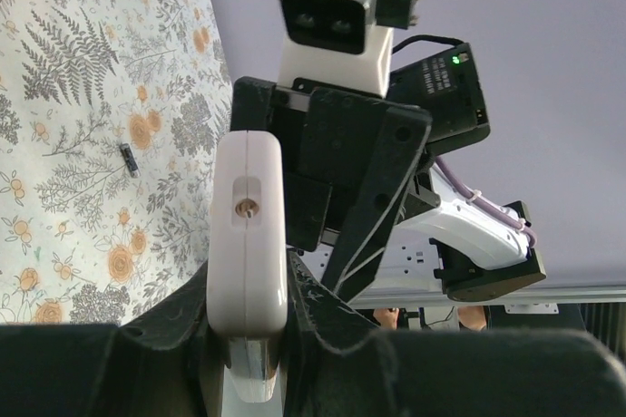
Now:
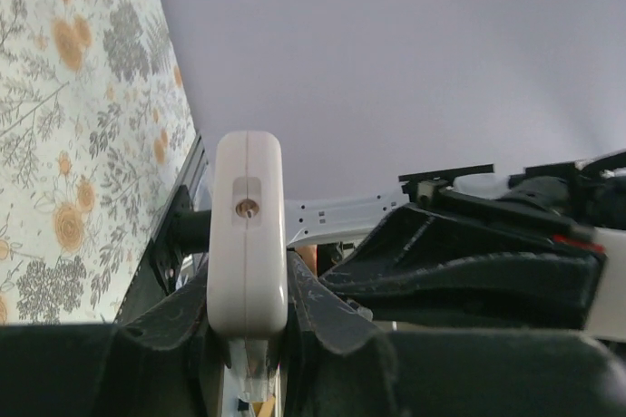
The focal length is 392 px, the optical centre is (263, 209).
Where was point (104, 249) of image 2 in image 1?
[149, 285]
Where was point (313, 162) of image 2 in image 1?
hidden
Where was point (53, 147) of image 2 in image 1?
[116, 204]
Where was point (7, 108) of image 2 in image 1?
[85, 176]
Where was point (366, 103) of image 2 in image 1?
hidden
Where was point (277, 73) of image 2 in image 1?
hidden
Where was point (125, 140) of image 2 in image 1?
[181, 201]
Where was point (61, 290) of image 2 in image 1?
[106, 310]
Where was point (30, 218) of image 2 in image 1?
[90, 253]
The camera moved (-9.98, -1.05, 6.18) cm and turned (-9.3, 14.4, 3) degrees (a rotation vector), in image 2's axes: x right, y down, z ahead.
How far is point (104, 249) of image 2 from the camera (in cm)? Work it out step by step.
Same point in image 1: (149, 285)
Lens distortion: small
Corrected for the turn = (149, 285) rotated by (9.3, -14.4, -3) degrees = (38, 234)
Parallax in x = 38 - 104 = -66 px
Pixels from centre = 38 - 263 = -225 px
Depth = (focal length × move right - pixels from centre × move ahead) / parallax = (392 × (-9.98) - (-225) × 6.18) / (-66) = (-3912.16 - (-1390.5)) / (-66) = -2521.66 / (-66) = 38.2 cm
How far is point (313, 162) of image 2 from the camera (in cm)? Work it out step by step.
Same point in image 1: hidden, so can't triangulate
Depth ≈ 85.1 cm
